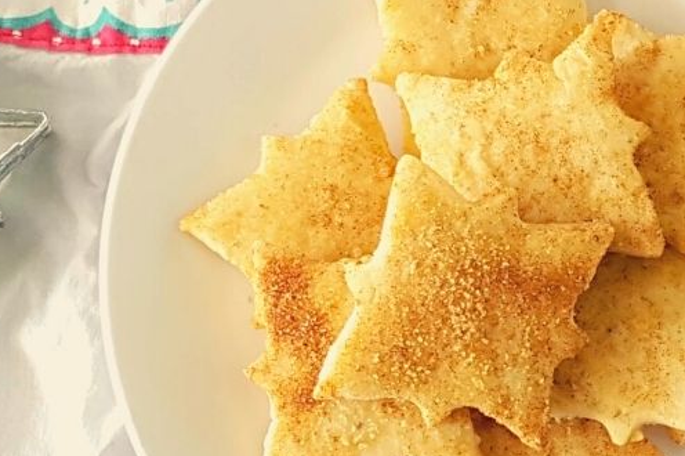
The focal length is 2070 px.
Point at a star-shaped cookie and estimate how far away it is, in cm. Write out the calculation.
Pixel: (461, 307)
Edges: (321, 380), (608, 230)
Span in the image = √((608 - 321)² + (380 - 230)²) = 324 px
Real span ≈ 7.1 cm
Depth = focal length × real span / span in the image = 2070 × 7.1 / 324 = 45.4 cm
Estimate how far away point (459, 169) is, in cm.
46.0
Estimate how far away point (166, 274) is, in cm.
48.3
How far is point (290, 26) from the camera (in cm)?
49.2
